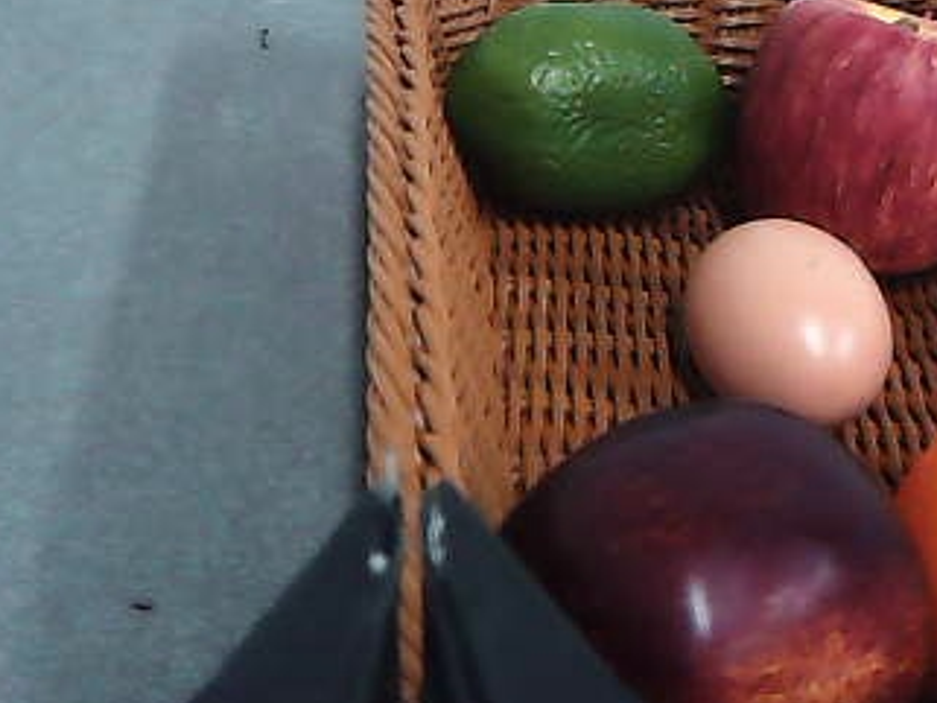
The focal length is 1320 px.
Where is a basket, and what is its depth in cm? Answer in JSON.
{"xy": [433, 240], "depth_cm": 25.7}
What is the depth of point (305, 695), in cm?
8.9
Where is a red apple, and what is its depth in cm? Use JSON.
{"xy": [877, 126], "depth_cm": 32.9}
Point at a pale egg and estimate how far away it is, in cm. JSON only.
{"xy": [786, 319], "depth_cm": 28.4}
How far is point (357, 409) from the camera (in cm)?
31.0
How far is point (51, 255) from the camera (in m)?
0.344
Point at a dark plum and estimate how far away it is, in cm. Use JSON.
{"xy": [739, 581], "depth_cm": 19.1}
